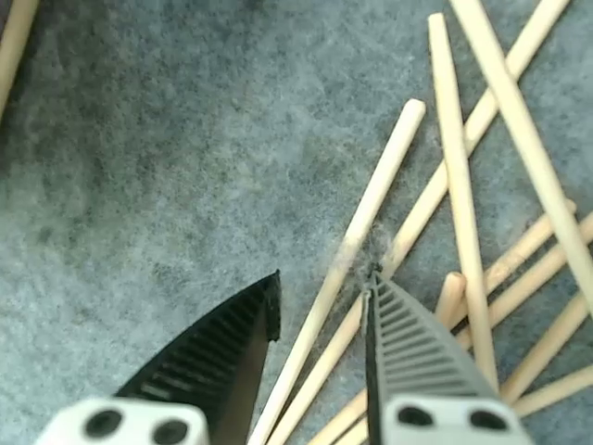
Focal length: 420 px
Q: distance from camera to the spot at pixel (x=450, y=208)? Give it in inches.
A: about 4.9 in
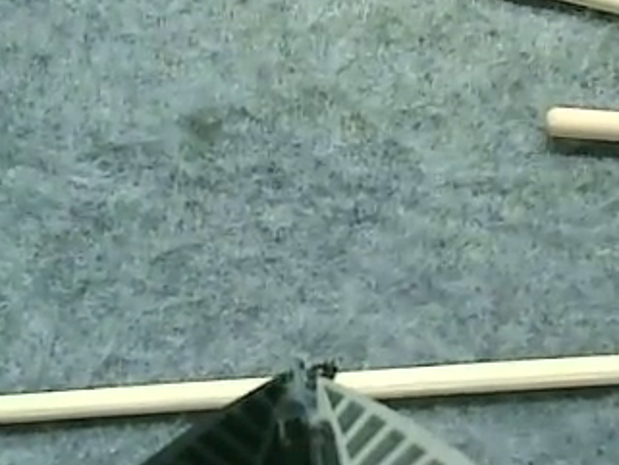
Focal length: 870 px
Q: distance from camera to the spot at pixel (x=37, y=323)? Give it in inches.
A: about 7.0 in
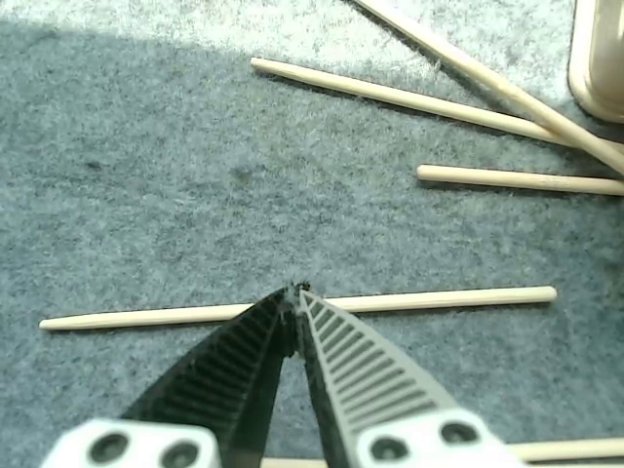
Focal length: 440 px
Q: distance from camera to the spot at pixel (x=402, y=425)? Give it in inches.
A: about 2.9 in
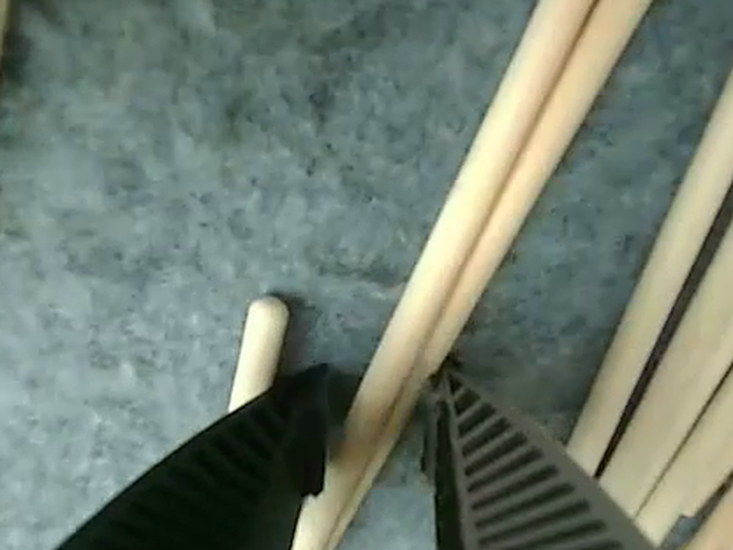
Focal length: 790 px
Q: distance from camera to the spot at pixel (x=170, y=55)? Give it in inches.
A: about 3.5 in
